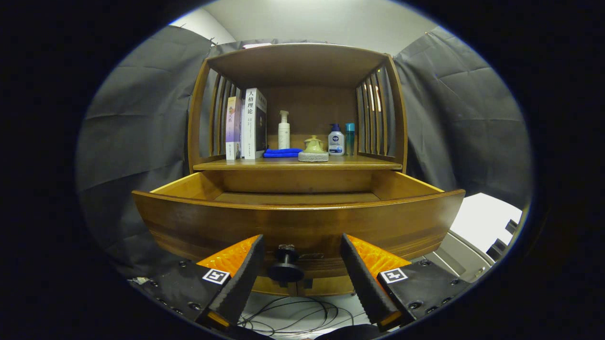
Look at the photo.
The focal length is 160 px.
The camera's distance to the white pump bottle at pixel (284,130) comes out to fifty-five centimetres.
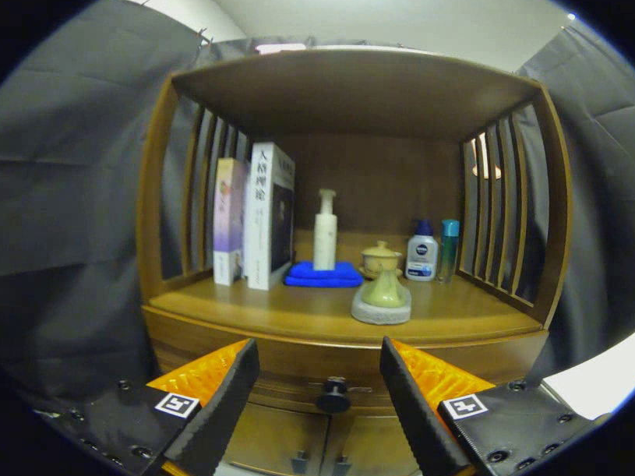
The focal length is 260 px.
The camera's distance to the surface at (402,179) comes out to fifty-six centimetres.
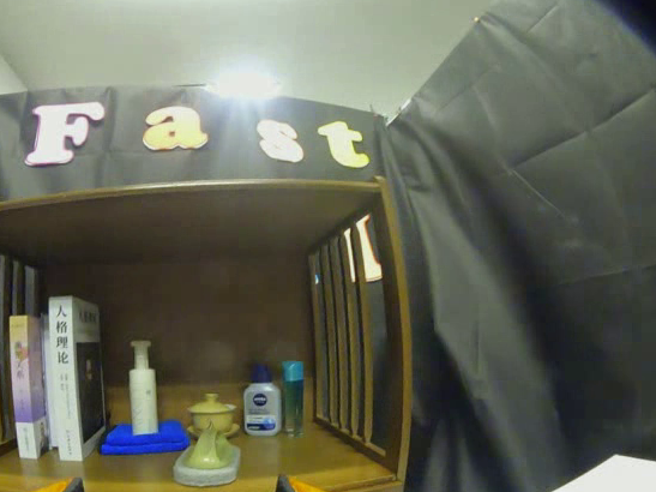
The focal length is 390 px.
The camera's distance to the blue cloth at pixel (130,443) comes out to forty-three centimetres.
